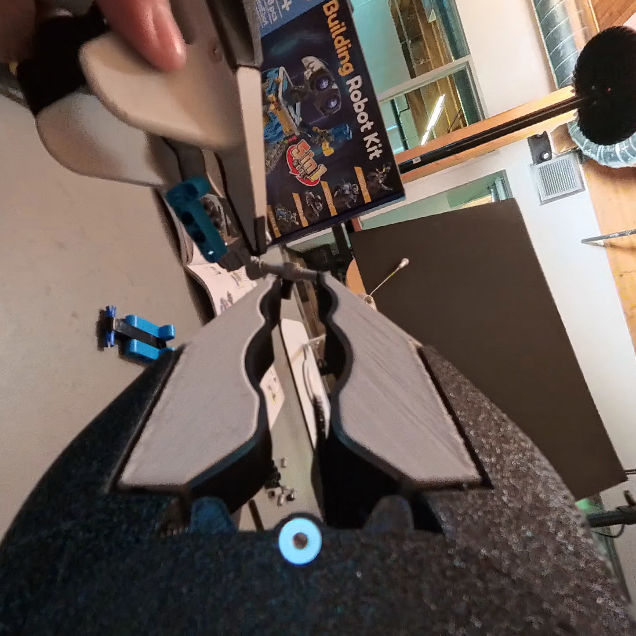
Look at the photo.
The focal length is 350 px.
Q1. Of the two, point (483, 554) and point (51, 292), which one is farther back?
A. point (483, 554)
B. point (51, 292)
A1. B. point (51, 292)

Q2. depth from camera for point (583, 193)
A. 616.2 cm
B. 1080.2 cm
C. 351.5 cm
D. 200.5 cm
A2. C. 351.5 cm

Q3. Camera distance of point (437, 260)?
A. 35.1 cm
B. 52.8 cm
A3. B. 52.8 cm

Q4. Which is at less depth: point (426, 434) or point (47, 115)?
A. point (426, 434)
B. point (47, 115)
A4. A. point (426, 434)

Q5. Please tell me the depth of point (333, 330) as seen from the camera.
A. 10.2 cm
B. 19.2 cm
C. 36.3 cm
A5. A. 10.2 cm

